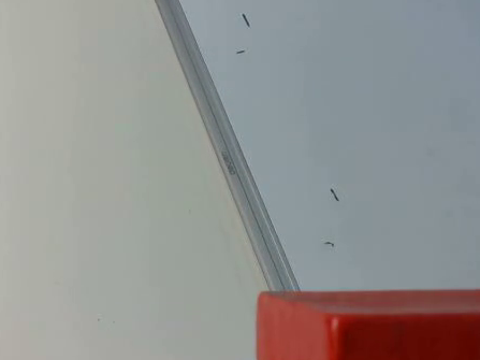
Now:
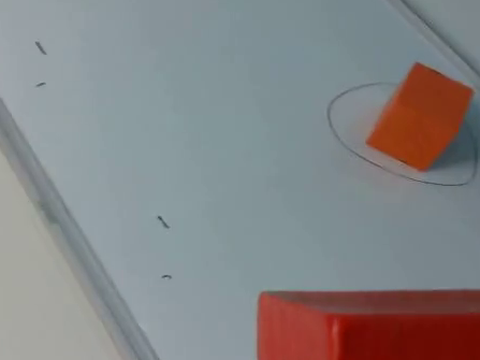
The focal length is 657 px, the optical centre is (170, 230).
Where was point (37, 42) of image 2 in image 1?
[243, 15]
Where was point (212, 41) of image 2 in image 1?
[412, 37]
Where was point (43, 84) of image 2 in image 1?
[243, 52]
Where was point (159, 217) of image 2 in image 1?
[331, 190]
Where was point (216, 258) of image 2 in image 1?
[381, 235]
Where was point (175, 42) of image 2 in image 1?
[375, 32]
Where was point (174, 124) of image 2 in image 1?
[361, 106]
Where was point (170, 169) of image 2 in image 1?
[350, 146]
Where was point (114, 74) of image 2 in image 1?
[311, 52]
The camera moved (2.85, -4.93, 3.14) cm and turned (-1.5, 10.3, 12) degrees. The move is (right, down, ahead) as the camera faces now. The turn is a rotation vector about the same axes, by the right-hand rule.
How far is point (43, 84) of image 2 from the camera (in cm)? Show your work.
In image 1: (243, 52)
Lens distortion: small
With the camera's turn undone = (243, 52) rotated by (1.5, -10.3, -12) degrees = (85, 34)
Disparity in y = 34 − 84 = -50 px
Pixels from centre = 34 − 230 = -196 px
Depth = (focal length × move down − pixels from centre × move ahead) / disparity = (657 × (-4.93) − (-196) × 3.14) / (-50) = (-3239.01 − (-615.44)) / (-50) = -2623.57 / (-50) = 52.5 cm
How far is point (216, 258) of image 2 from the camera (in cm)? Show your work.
In image 1: (381, 235)
Lens distortion: small
With the camera's turn undone = (381, 235) rotated by (1.5, -10.3, -12) degrees = (252, 188)
Disparity in y = 188 − 258 = -70 px
Pixels from centre = 188 − 230 = -42 px
Depth = (focal length × move down − pixels from centre × move ahead) / disparity = (657 × (-4.93) − (-42) × 3.14) / (-70) = (-3239.01 − (-131.88)) / (-70) = -3107.13 / (-70) = 44.4 cm
